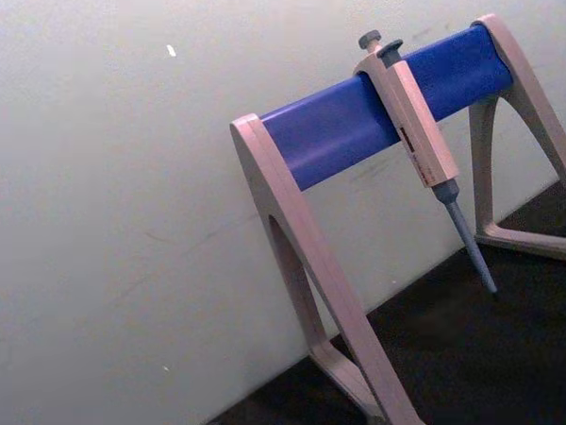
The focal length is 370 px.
Where along the depth axis is the pipette at x=420, y=135, counting from the camera?
[1] 575 mm
[2] 301 mm
[3] 158 mm
[4] 83 mm
[2]
Where along the depth axis is the stand at x=358, y=125, counting from the camera?
[1] 96 mm
[2] 318 mm
[3] 175 mm
[4] 53 mm
[2]
Where along the depth axis is the spot at x=563, y=257, counting from the camera?
[1] 790 mm
[2] 229 mm
[3] 425 mm
[3]
Where along the depth axis is the spot at x=287, y=146, counting from the camera?
[1] 300 mm
[2] 140 mm
[1]
